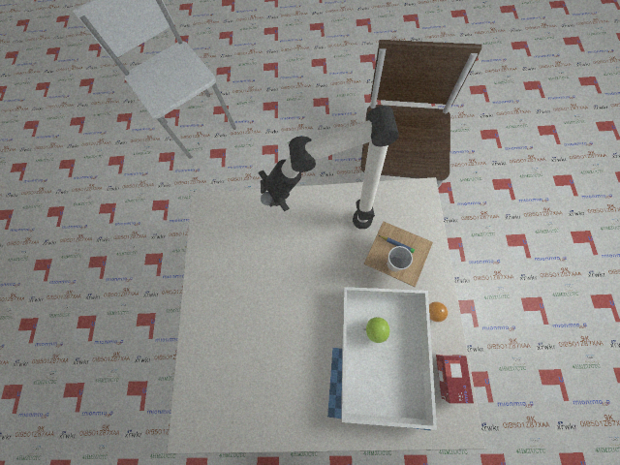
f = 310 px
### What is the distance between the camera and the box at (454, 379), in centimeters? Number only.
89.2

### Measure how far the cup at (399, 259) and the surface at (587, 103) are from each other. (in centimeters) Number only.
220.3

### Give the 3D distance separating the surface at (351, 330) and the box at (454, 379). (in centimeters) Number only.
32.3

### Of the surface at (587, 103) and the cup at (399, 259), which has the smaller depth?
cup at (399, 259)

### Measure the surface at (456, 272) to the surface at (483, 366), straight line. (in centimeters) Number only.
51.5

